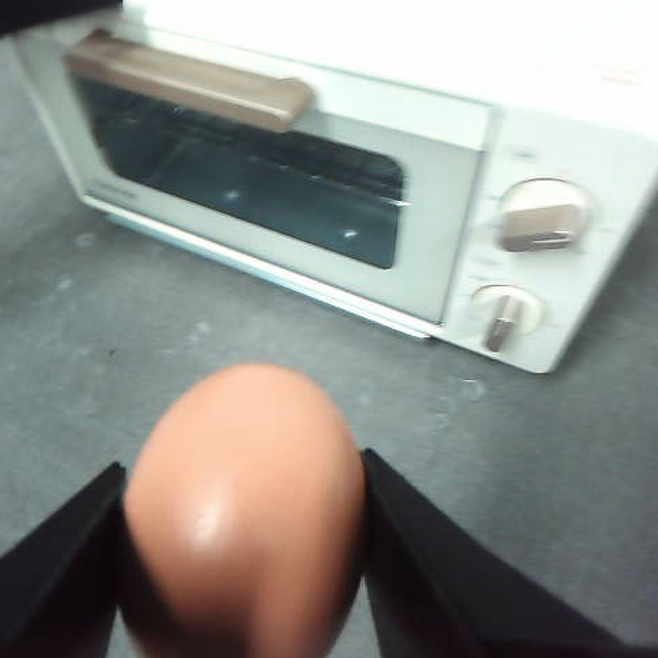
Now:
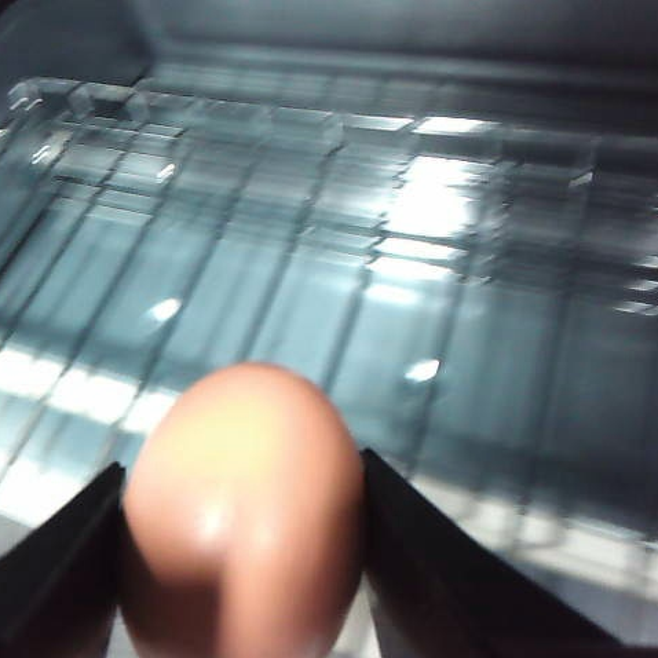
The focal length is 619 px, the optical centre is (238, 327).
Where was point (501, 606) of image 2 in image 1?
on the gripper
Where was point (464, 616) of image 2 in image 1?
on the gripper
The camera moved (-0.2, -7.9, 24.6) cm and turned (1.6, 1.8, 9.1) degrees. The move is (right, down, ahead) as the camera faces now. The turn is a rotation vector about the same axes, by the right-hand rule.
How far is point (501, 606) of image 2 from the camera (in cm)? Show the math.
In image 1: it moves with the camera, so can't triangulate
Depth by eye ≈ 7.2 cm
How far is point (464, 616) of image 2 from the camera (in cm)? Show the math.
In image 1: it moves with the camera, so can't triangulate
Depth by eye ≈ 7.0 cm
